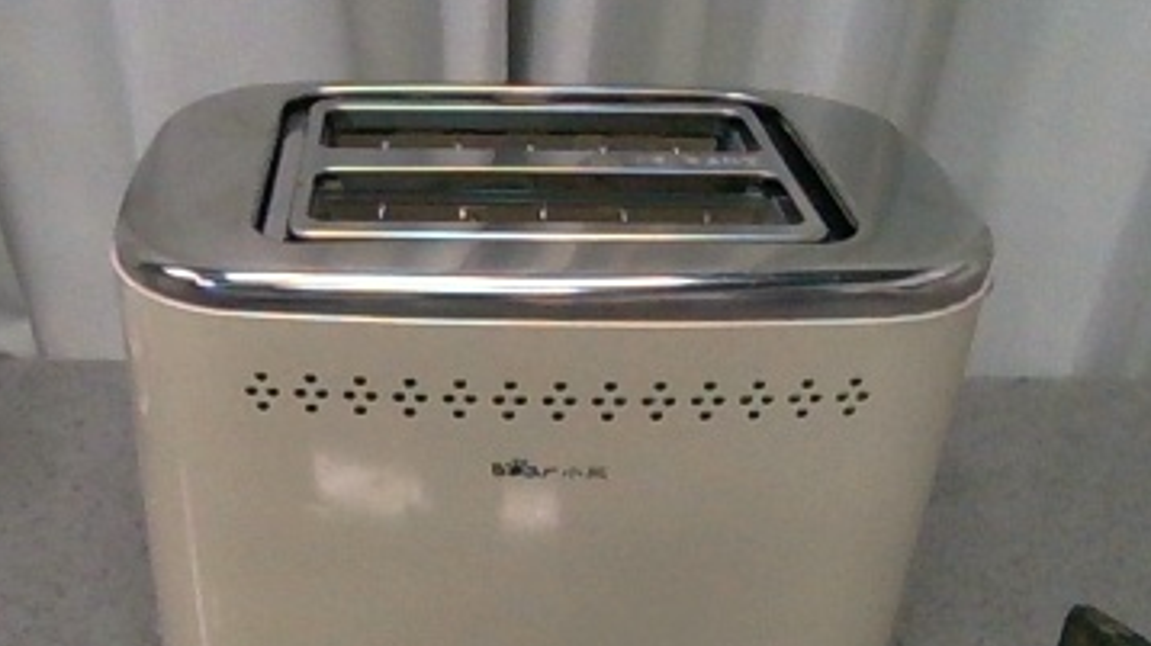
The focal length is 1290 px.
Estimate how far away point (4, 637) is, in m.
0.473
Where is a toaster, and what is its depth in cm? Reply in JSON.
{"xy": [554, 416], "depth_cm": 34.8}
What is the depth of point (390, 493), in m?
0.361
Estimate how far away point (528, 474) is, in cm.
35.6
